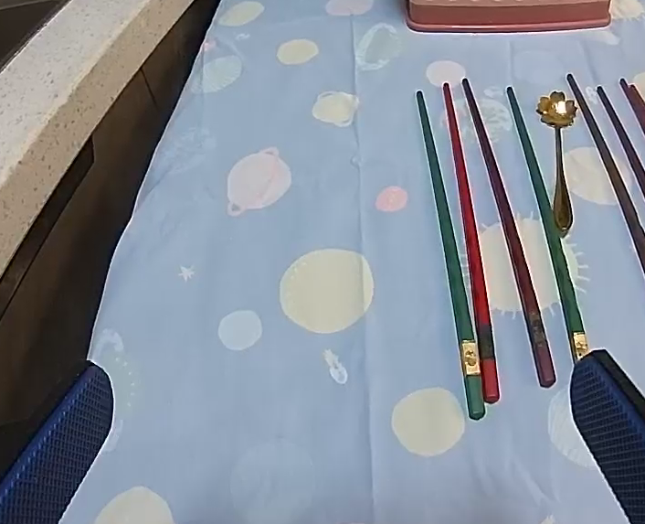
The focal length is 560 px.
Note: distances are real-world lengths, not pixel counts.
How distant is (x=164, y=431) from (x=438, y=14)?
0.37 m

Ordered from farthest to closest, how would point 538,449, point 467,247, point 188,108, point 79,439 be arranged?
point 188,108, point 467,247, point 538,449, point 79,439

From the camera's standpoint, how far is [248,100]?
1.340 ft

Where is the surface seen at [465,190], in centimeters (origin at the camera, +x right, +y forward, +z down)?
(8.5, 32.6, -4.2)

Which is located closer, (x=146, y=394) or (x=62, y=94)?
(x=146, y=394)

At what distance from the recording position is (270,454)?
0.834 ft

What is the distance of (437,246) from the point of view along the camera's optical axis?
0.31 metres

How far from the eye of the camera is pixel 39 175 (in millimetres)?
342

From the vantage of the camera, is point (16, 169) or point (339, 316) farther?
point (16, 169)

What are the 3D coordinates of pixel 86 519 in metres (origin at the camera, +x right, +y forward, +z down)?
(-0.117, 0.242, 0.131)

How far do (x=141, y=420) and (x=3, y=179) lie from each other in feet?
0.57

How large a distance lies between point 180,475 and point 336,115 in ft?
0.84

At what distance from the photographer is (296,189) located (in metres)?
0.35

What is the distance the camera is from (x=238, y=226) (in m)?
0.34

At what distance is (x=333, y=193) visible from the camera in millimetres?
344

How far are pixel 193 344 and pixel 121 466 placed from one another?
77mm

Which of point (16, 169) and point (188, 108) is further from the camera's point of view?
point (188, 108)

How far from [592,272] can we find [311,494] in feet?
0.61

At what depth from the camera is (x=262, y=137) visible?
381 millimetres

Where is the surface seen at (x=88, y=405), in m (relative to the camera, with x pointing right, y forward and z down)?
(-0.046, 0.102, 0.029)

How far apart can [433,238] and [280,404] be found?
0.13 meters

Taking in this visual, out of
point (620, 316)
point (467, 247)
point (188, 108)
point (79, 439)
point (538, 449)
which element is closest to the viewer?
point (79, 439)

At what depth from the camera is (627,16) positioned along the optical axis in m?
0.42
